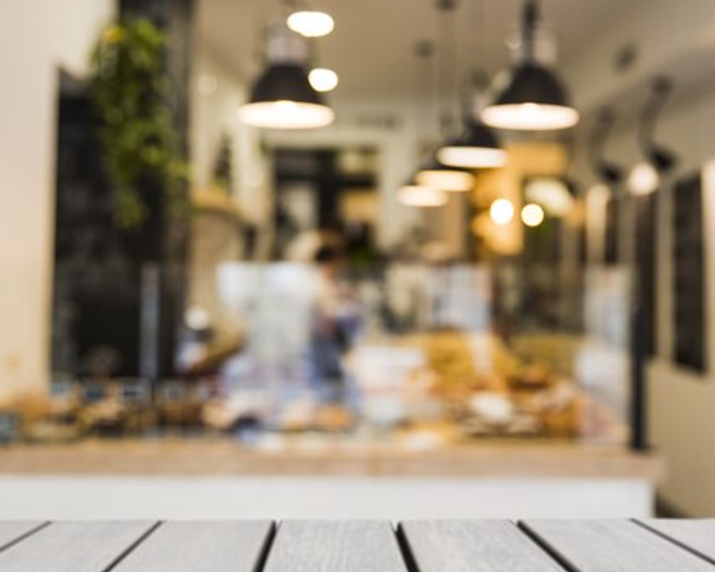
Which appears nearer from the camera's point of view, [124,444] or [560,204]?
[124,444]

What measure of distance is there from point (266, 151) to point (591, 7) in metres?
3.88

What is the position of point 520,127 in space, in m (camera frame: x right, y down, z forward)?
(0.51, -0.50, 3.37)

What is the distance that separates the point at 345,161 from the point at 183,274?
30.9 ft

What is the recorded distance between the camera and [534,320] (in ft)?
13.2

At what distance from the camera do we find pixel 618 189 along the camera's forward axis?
7296 millimetres

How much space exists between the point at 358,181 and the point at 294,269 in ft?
31.1

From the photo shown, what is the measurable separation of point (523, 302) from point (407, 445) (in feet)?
2.95

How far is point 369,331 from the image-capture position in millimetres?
3895

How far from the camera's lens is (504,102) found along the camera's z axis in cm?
320

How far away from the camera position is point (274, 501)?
10.8 feet

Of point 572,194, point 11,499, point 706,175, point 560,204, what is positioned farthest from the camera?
point 560,204

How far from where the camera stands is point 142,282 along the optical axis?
360 centimetres

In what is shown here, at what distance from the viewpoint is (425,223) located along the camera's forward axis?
1094 cm

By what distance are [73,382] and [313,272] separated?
0.94 m

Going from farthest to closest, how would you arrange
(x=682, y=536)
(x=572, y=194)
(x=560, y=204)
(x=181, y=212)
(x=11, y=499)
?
(x=560, y=204), (x=572, y=194), (x=181, y=212), (x=11, y=499), (x=682, y=536)

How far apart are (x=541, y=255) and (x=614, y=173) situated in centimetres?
283

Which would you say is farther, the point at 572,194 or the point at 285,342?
the point at 572,194

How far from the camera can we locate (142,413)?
3437 mm

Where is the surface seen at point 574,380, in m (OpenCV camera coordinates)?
(0.74, 0.32, 3.67)

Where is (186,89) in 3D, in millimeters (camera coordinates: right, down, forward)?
(-806, -926, 5061)

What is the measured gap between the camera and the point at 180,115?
4.93 m

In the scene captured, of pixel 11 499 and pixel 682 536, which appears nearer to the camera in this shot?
pixel 682 536
